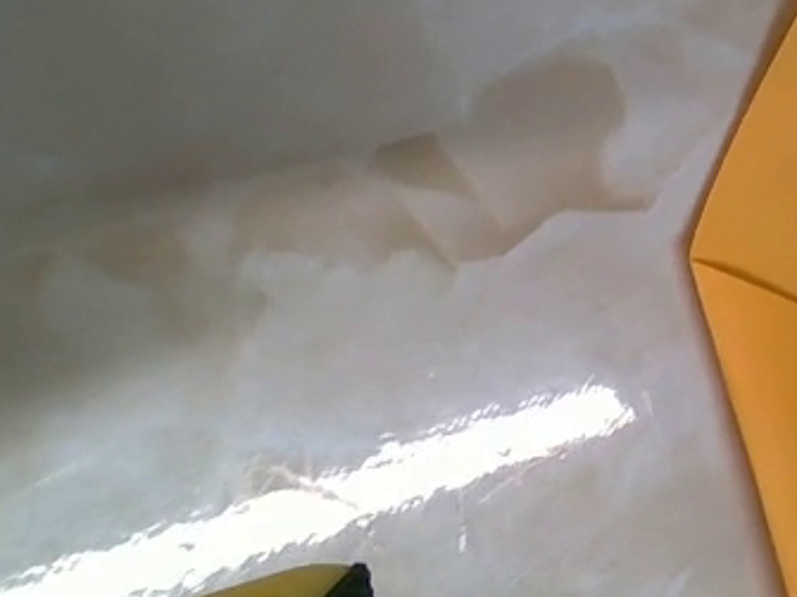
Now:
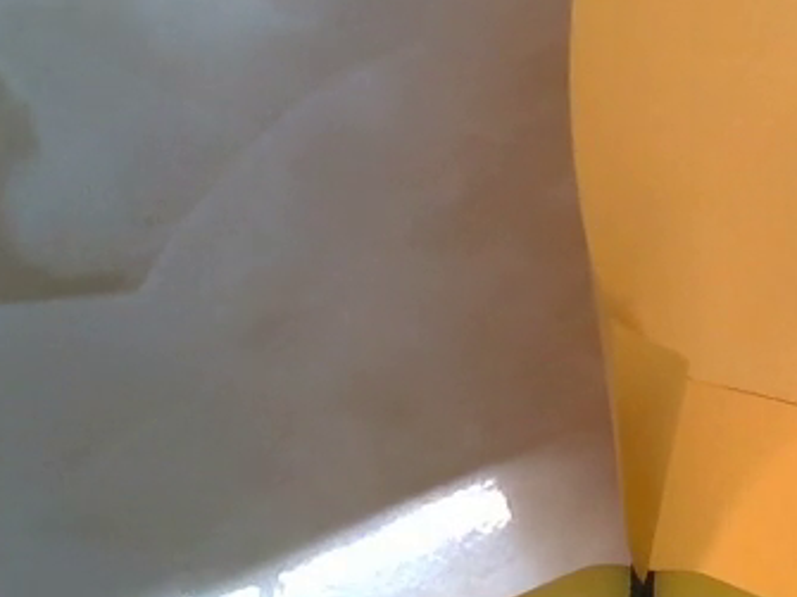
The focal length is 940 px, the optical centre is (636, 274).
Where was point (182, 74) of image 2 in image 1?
[692, 82]
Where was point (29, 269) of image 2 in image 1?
[603, 188]
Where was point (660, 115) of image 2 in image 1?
out of view
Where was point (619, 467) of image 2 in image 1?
out of view
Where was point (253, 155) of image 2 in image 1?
[713, 133]
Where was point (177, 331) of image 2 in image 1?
[660, 235]
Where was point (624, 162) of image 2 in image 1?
out of view
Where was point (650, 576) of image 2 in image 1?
on the gripper
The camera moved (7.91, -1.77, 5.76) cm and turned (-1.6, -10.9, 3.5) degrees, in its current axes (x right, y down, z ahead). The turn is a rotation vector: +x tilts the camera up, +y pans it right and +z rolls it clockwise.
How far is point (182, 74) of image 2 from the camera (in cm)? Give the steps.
In image 1: (692, 82)
Lens distortion: small
Without the rotation = (692, 82) rotated by (1.6, 10.9, -3.5) degrees = (863, 40)
Disparity in x = 863 - 182 = 681 px
Pixels from centre = 863 - 636 = 227 px
Depth = (focal length * move right - pixels from centre * move ahead) / disparity = (940 * 7.91 - 227 * 5.76) / 681 = (7435.4 - 1307.52) / 681 = 6127.88 / 681 = 9.0 cm
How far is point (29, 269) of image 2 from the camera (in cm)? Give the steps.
In image 1: (603, 188)
Lens distortion: too large to triangulate
Estimated depth ≈ 8.8 cm
